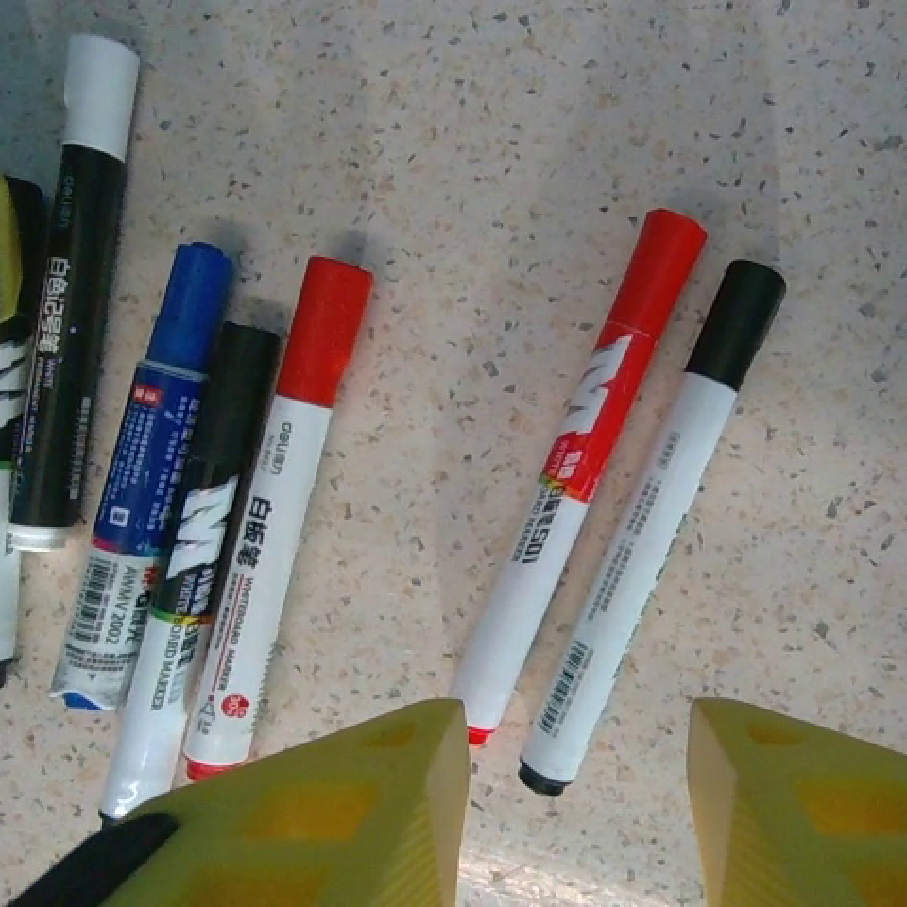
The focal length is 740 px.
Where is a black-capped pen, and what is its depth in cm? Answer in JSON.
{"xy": [656, 520], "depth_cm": 18.3}
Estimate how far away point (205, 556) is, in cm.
19.8
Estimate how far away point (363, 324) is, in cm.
20.7
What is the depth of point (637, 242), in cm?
18.9
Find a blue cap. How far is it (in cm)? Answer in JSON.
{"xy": [189, 301], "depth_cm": 19.7}
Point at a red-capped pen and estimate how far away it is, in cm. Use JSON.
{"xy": [582, 465], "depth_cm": 18.5}
